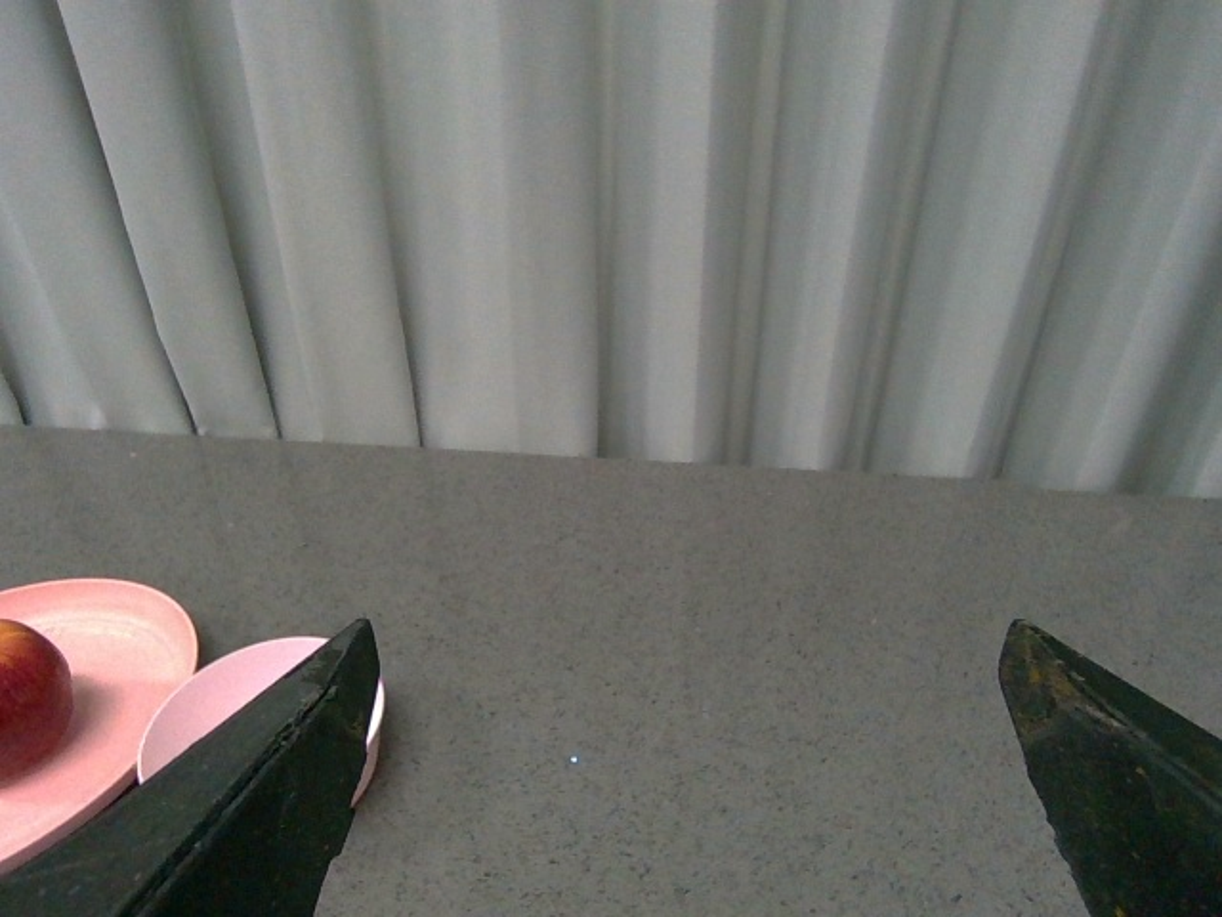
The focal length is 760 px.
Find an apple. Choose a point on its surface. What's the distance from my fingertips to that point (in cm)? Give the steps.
Where the fingertips would meet: at (671, 638), depth ≈ 10.0 cm
Apple: at (35, 679), depth ≈ 40.5 cm
Forward = object depth - fingertip depth = 40.5 - 10.0 = 30.5 cm
Right of the fingertips ≈ -31.8 cm
Down from the fingertips ≈ 9.1 cm
Total distance = √(forward² + right² + down²) = √(30.5² + (-31.8)² + 9.1²) = 45.0 cm
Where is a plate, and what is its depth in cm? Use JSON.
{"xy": [125, 639], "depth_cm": 50.8}
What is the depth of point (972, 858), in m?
0.379
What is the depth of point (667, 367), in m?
0.691
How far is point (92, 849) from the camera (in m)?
0.062
